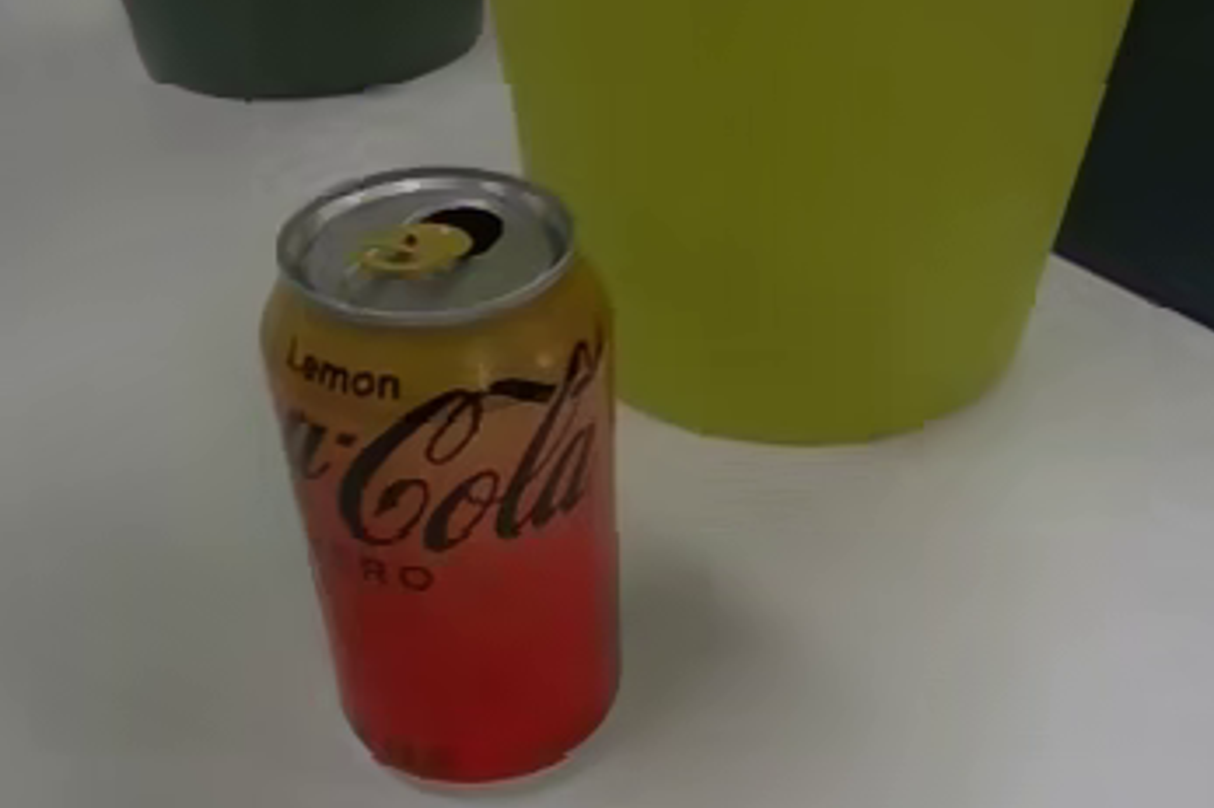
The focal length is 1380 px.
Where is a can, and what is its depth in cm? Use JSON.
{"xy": [442, 397], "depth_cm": 23.4}
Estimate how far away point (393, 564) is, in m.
0.259
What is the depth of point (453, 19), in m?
0.602
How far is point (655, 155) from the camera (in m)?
0.347
